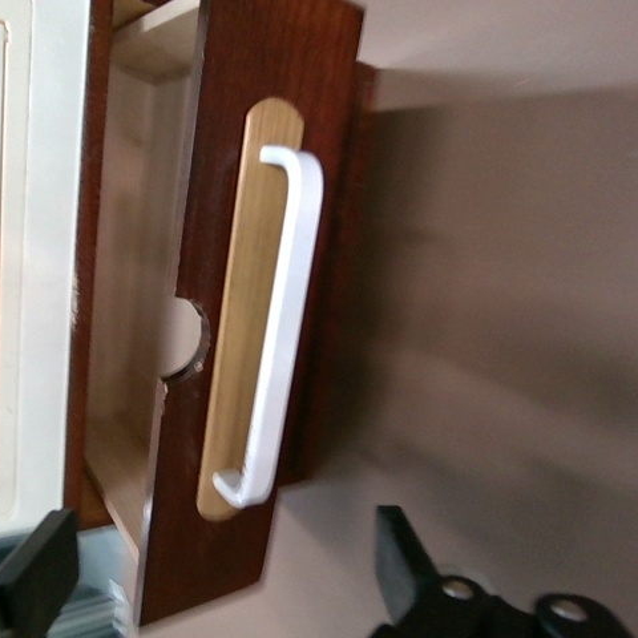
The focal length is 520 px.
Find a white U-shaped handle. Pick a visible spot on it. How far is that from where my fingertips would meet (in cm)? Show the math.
Where the fingertips would meet: at (222, 491), depth ≈ 16.3 cm
White U-shaped handle: at (283, 319), depth ≈ 23.1 cm
Forward = object depth - fingertip depth = 23.1 - 16.3 = 6.8 cm
Right of the fingertips ≈ 2.3 cm
Down from the fingertips ≈ -5.5 cm
Total distance = √(forward² + right² + down²) = √(6.8² + 2.3² + (-5.5)²) = 9.0 cm
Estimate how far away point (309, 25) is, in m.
0.227
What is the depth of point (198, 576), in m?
0.292
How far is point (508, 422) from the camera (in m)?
0.294
